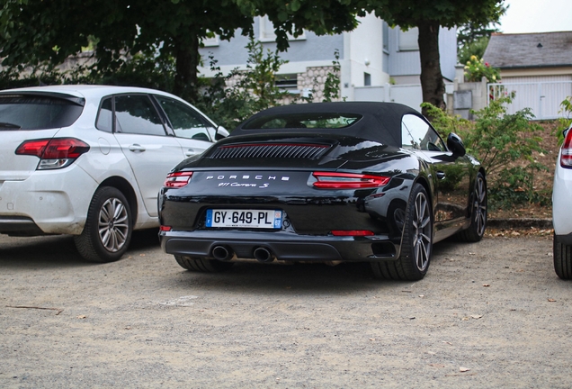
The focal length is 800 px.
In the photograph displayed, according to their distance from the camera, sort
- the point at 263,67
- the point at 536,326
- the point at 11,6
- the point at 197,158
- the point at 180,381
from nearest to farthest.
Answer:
the point at 180,381
the point at 536,326
the point at 197,158
the point at 11,6
the point at 263,67

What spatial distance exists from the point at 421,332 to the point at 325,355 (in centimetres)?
73

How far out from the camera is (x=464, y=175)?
25.5 feet

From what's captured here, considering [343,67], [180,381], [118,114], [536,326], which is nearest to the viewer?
[180,381]

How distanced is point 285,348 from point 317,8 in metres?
9.35

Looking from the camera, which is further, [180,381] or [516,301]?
[516,301]

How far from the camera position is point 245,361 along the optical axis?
159 inches

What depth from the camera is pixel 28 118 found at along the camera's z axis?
709 centimetres

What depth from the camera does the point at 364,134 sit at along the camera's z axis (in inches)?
248

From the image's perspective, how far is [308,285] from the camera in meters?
6.14

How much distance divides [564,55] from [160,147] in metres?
41.5

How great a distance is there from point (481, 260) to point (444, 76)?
121 feet

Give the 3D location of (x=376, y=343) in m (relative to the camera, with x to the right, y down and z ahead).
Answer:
(0.49, 0.81, 4.36)

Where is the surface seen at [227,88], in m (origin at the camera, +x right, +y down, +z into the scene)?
(-1.02, -1.86, 14.12)

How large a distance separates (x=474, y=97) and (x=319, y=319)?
22.3 metres

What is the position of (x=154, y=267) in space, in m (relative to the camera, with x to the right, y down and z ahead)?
(-1.17, 0.65, 7.11)

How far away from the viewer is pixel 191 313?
5.18m

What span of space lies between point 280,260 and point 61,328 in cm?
158

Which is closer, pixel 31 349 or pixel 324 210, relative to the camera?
pixel 31 349

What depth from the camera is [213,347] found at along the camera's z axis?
4324 millimetres

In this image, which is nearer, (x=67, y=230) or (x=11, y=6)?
(x=67, y=230)

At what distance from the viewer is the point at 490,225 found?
9.62m

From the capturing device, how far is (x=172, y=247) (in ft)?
19.5
